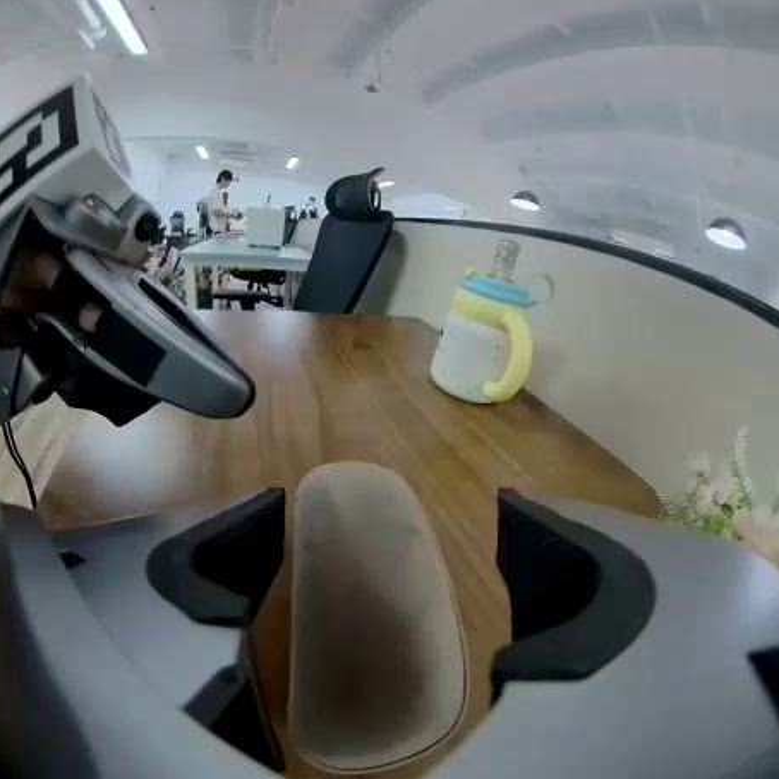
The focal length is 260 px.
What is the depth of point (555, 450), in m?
0.278
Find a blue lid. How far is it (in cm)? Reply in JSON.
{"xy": [495, 289], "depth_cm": 29.3}
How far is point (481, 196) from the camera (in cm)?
414.8
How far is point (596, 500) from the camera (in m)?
0.209
